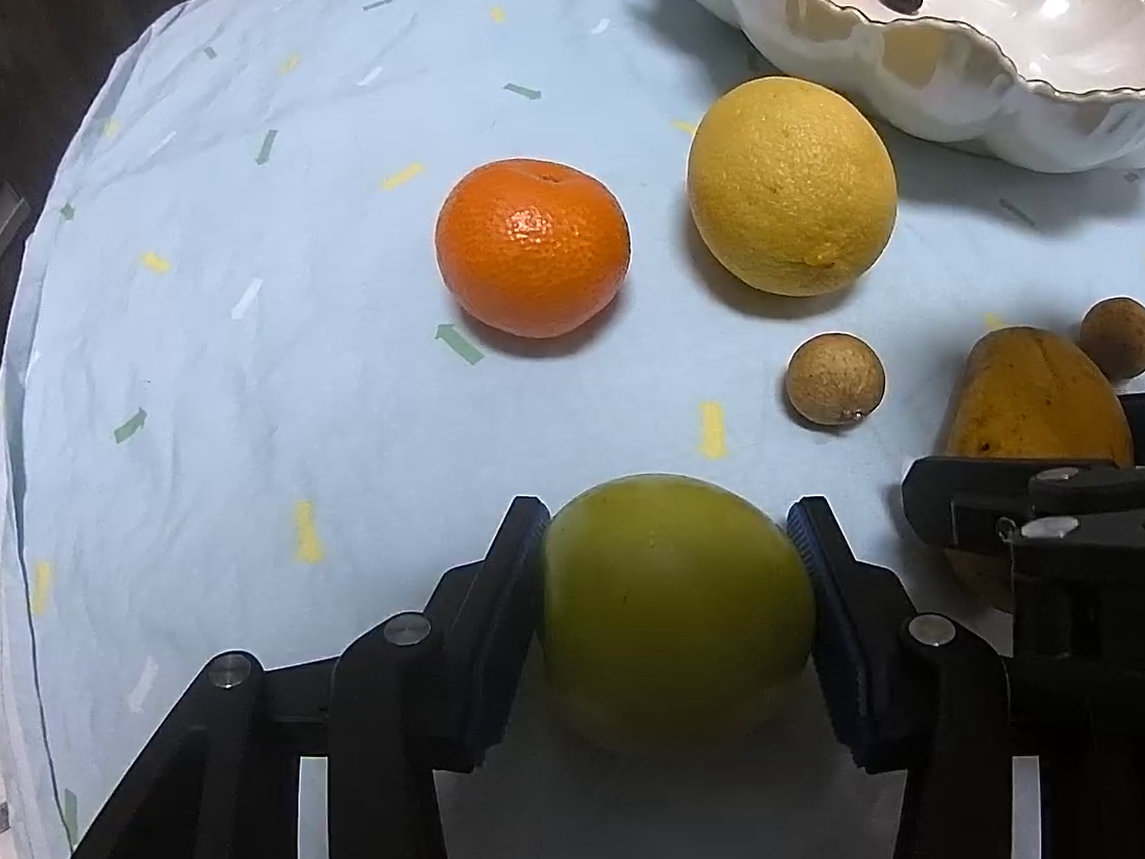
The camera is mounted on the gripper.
How wide is the mandarin near (x=531, y=236), for grasping purposes? 1.8in.
Jaw opening for the small brown fruit near (x=836, y=379)? 0.9in.
Which has the larger distance to the camera, the green fruit near (x=677, y=600) or the yellow round fruit near (x=791, y=176)? The yellow round fruit.
